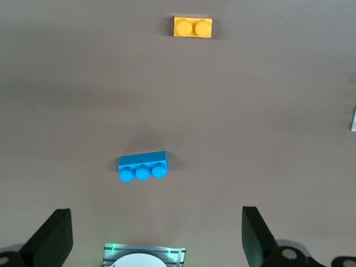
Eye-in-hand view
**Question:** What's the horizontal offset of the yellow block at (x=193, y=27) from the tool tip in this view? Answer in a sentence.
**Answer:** The left/right displacement of the yellow block at (x=193, y=27) relative to the tool tip is 1.5 inches to the right.

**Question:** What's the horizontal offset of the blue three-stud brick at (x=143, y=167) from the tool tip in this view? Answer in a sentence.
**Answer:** The left/right displacement of the blue three-stud brick at (x=143, y=167) relative to the tool tip is 2.2 inches to the left.

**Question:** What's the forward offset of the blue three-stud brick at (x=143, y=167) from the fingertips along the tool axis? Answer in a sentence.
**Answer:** Projected onto the approach axis, the distance from the fingertips to the blue three-stud brick at (x=143, y=167) comes to 15.5 inches.

